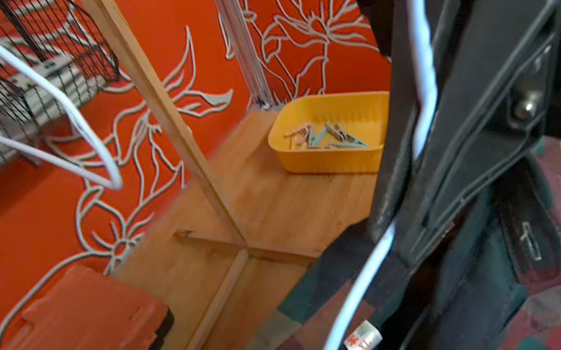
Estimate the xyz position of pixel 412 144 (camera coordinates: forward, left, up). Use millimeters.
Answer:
(101, -40, 9)

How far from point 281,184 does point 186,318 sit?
263mm

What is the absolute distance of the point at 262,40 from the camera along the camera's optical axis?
0.871 meters

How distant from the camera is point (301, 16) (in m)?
0.777

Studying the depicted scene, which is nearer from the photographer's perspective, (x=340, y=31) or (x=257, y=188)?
(x=257, y=188)

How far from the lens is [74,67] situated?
0.468 metres

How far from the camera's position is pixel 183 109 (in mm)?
780

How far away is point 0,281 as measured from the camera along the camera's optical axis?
0.560 metres

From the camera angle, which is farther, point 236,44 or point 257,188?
point 236,44

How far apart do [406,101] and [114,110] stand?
2.122 feet

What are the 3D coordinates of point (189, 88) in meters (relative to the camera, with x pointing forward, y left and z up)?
(0.788, 0.177, 0.165)

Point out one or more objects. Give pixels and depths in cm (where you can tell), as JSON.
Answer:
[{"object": "clothespins", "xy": [328, 137], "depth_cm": 72.7}, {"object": "bare hanger", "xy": [113, 175]}]

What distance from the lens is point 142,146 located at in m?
0.715

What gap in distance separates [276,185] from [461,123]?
1.953 ft

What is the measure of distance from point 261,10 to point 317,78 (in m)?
0.182

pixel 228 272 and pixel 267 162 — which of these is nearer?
pixel 228 272

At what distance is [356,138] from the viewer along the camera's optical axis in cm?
69.7

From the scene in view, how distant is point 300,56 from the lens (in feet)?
2.774
